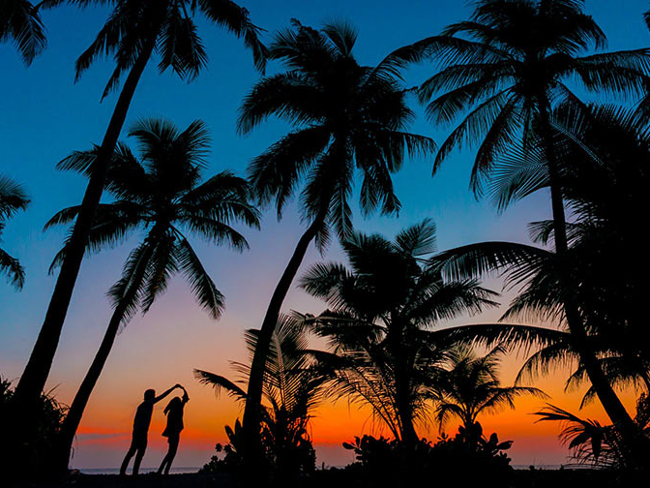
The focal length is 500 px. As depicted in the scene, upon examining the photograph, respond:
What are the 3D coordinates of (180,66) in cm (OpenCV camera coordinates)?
(-376, -462, 1314)

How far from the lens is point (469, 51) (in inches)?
518

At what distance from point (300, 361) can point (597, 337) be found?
6.08m

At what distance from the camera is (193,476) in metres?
10.5

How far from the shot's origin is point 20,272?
75.2 ft

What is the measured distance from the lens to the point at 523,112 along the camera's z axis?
42.4 ft

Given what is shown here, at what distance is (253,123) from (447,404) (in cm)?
1686

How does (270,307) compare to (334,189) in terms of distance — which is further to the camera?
(334,189)

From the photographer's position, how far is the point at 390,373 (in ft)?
38.5

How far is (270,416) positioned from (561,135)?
744cm

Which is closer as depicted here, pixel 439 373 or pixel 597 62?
pixel 597 62

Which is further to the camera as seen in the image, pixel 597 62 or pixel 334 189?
pixel 334 189

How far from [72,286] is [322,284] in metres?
9.80

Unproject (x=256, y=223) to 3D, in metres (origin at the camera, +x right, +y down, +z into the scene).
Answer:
(-2.35, -0.72, 17.37)

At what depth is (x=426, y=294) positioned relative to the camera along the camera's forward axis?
1613 centimetres

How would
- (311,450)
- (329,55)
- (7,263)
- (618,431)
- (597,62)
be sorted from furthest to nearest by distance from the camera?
(7,263), (329,55), (597,62), (311,450), (618,431)

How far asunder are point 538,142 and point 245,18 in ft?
27.2

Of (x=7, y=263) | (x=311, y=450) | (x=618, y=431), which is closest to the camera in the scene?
(x=618, y=431)

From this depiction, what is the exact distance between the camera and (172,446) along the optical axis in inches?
395

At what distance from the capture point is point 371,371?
11.0m

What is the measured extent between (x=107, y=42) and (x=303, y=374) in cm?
857

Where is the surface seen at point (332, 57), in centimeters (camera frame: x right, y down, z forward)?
(23, -563, 1513)

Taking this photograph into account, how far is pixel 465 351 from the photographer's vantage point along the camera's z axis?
24329mm
